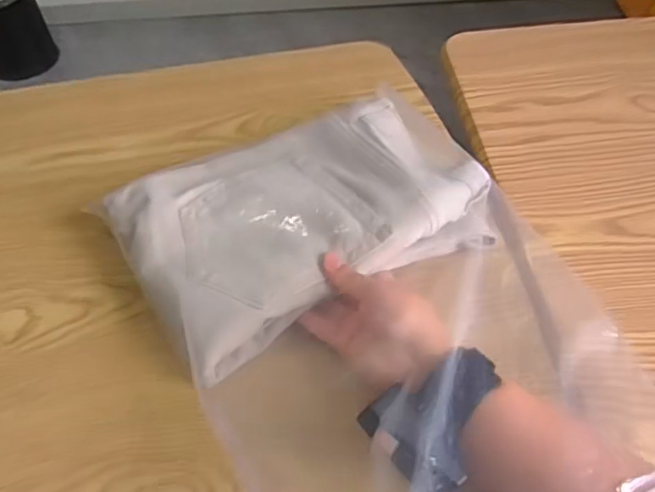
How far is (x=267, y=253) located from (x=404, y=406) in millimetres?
177

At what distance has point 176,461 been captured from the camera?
0.43 meters

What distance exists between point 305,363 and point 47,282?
0.807 feet

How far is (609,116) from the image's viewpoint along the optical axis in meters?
0.62

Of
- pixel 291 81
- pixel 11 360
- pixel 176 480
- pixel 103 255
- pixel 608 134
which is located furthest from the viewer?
pixel 291 81

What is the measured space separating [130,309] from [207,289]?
0.356 feet

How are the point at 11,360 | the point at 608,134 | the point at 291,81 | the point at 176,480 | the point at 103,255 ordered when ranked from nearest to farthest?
the point at 176,480, the point at 11,360, the point at 103,255, the point at 608,134, the point at 291,81

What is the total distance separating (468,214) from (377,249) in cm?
9.6

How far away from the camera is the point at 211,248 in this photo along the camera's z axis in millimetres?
478

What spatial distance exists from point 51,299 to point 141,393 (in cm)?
12.8

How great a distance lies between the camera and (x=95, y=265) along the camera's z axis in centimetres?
54.0

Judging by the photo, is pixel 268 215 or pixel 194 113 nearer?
pixel 268 215

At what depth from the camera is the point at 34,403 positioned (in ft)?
1.50

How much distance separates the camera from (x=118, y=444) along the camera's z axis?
0.44m

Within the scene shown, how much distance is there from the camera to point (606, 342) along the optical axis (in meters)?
0.44

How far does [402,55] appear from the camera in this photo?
2.44m

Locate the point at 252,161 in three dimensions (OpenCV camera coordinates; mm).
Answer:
(-69, -78, 547)

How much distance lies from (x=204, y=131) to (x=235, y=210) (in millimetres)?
184

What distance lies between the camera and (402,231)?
47.1cm

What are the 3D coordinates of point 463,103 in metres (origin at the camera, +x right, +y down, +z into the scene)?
(0.151, -0.158, 0.655)

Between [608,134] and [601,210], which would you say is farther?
[608,134]

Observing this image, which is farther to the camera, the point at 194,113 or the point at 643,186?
the point at 194,113

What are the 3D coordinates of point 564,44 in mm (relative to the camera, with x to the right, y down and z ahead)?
(279, -237, 696)
